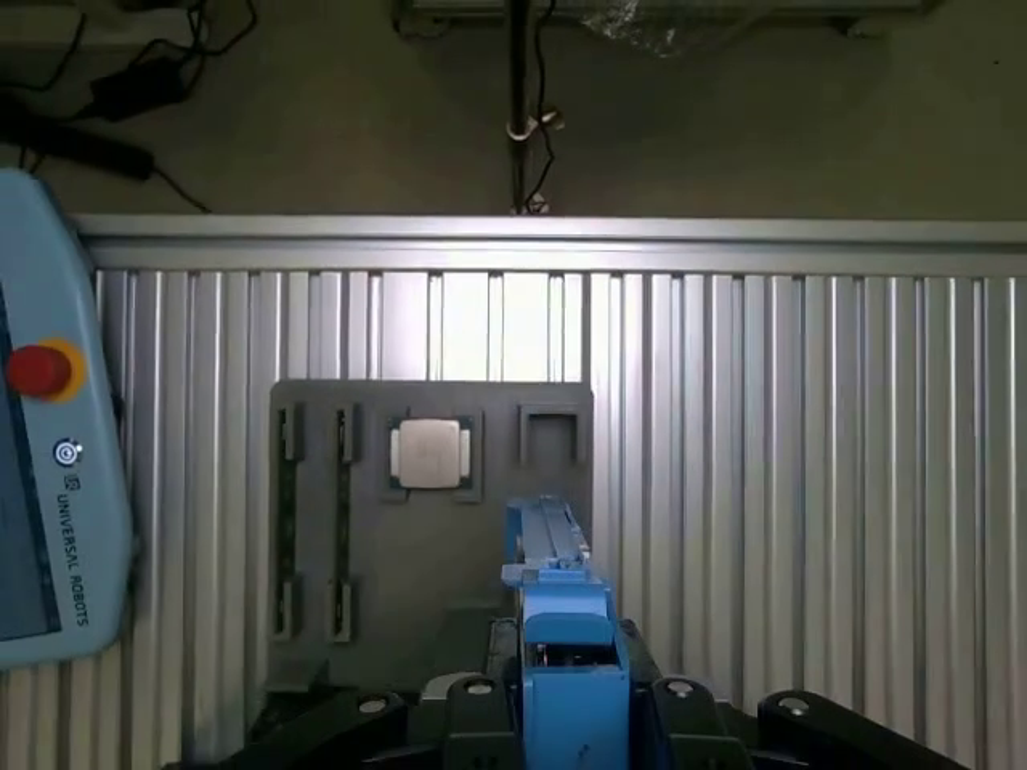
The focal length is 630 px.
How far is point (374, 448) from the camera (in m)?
0.396
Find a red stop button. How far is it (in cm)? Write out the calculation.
Position in the image: (37, 368)
Edges: (39, 345), (39, 397)
Size in pixels = 397 - 345 = 52 px
Real size ≈ 2.9 cm
Depth = focal length · real size / size in pixels = 630 · 2.9 / 52 = 35.1 cm
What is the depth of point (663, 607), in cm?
40.4
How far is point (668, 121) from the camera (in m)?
1.230
